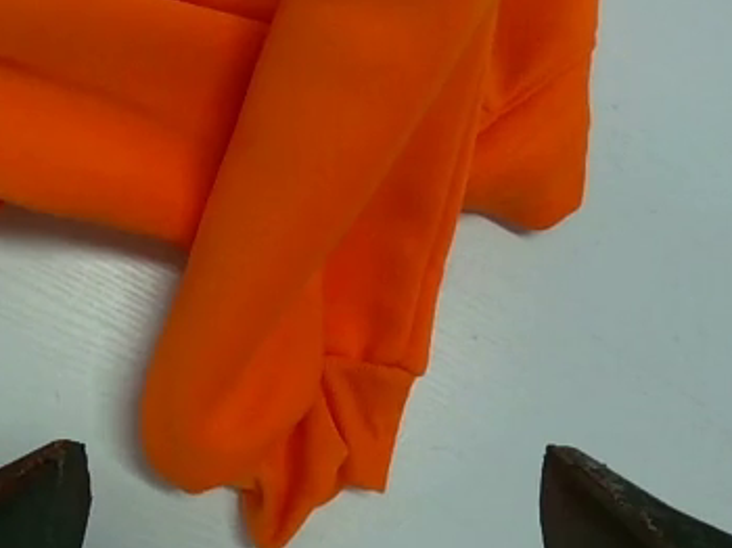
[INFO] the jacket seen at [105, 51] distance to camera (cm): 28.8
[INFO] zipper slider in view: no
